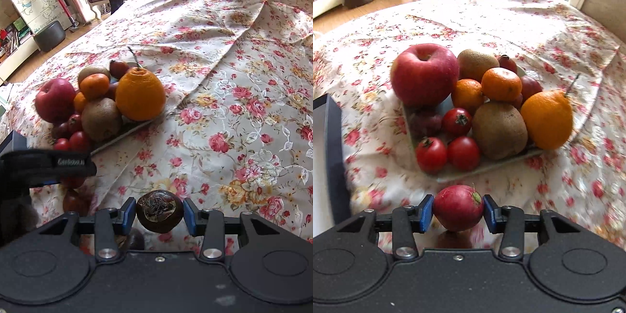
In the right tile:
(1) Check whether the width of the small red fruit at pixel column 457, row 207 is under 7 cm. (Y/N)
Solution: Y
